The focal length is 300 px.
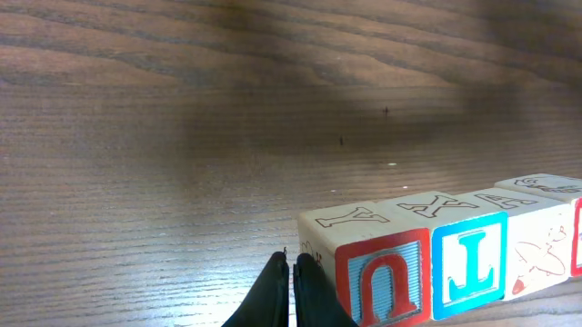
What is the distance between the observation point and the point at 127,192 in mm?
157

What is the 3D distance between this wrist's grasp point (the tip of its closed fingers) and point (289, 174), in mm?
86

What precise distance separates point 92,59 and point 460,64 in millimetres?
233

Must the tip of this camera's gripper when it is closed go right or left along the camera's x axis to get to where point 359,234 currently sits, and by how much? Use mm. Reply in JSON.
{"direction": "right", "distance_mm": 19}

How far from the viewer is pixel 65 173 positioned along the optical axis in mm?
151

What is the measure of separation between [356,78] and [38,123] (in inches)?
7.04

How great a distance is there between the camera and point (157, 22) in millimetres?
164

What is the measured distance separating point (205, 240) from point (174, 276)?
25 millimetres

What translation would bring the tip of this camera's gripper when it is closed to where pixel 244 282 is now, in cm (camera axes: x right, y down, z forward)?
(-2.7, 3.4, 7.3)

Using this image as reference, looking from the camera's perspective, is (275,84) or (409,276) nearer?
(409,276)

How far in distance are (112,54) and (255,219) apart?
119mm

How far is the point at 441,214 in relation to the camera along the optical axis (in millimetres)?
90

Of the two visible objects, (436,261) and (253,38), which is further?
(253,38)

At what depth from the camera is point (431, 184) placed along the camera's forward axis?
198 mm

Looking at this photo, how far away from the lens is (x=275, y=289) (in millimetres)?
69

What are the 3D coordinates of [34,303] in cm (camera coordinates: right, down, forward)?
(-12.9, 6.9, 14.5)

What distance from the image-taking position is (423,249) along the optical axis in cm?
8.1

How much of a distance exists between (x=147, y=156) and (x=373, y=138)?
0.135 m

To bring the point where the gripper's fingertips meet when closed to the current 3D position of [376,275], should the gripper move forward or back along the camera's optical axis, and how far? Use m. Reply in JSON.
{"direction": "back", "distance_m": 0.018}

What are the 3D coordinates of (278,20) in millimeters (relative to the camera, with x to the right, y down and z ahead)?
(-9, -88, 180)

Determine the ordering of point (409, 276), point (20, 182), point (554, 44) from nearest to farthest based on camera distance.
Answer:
point (409, 276) → point (20, 182) → point (554, 44)

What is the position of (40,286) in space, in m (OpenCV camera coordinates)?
(-0.126, 0.061, 0.146)

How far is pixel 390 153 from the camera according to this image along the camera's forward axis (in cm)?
19.2

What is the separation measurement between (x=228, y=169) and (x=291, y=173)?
37 millimetres

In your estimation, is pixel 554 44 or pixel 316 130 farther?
pixel 554 44

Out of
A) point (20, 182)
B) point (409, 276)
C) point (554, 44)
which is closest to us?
point (409, 276)

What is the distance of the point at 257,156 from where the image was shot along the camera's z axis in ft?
0.568
